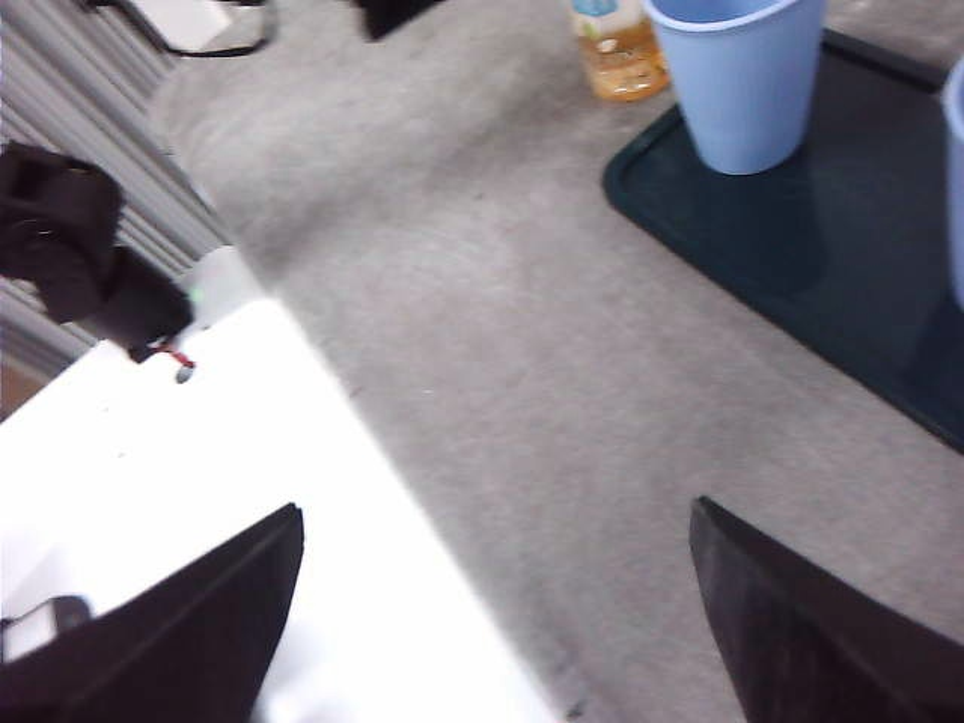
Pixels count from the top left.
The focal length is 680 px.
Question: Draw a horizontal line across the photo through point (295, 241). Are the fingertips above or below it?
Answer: Below

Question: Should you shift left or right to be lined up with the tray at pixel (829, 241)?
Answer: Right

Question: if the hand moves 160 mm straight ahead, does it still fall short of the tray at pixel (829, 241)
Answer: Yes

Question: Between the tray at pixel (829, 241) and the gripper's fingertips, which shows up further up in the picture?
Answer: The tray at pixel (829, 241)

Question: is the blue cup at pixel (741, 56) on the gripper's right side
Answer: Yes

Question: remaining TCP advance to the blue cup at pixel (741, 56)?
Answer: Roughly 23 cm

